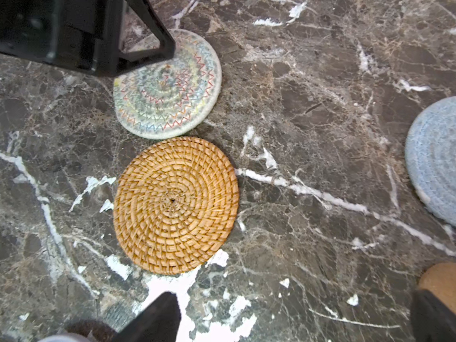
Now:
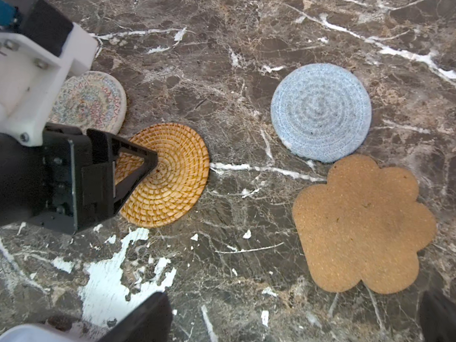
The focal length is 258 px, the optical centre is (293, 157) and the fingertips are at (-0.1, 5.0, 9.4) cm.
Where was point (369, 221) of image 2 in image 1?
out of view
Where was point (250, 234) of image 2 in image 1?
[358, 301]
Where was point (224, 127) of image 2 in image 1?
[340, 147]
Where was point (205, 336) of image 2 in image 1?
out of view
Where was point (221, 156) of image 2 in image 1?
[332, 186]
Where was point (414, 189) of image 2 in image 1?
out of view
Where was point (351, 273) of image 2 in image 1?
out of view
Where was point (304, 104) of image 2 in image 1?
[454, 149]
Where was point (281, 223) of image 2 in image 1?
[399, 299]
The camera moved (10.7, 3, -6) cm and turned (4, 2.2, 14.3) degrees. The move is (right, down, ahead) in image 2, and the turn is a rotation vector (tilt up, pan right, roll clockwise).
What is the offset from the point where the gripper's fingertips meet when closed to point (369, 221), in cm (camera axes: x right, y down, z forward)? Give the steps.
In image 1: out of view, so can't triangulate
Estimated depth ≈ 23.4 cm
Right of the camera ≈ 6.9 cm
Down from the camera ≈ 5.5 cm
From the fingertips = (right, down, depth) − fingertips = (6.9, 5.5, 23.4) − (-0.1, 5.0, 9.4) = (7.0, 0.5, 14.0) cm
If I closed now, would that point be between the fingertips? no
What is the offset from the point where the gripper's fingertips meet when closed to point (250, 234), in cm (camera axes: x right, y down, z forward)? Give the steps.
In image 1: (358, 301)
Lens distortion: small
Corrected for the turn = (358, 301) rotated by (-4, -2.2, -14.3) degrees = (387, 303)
Shift in x = 387 − 250 = 137 px
Pixels from centre = 387 − 293 = 94 px
Depth = (focal length × move right − pixels from centre × move ahead) ÷ shift = (258 × 10.7 − 94 × (-6)) ÷ 137 = (2760.6 − (-564)) ÷ 137 = 3324.6 ÷ 137 = 24.3 cm
Right of the camera ≈ -4.0 cm
Down from the camera ≈ 6.7 cm
From the fingertips = (right, down, depth) − fingertips = (-4.0, 6.7, 24.3) − (-0.1, 5.0, 9.4) = (-3.9, 1.7, 14.9) cm
If I closed now, would that point be between the fingertips? no
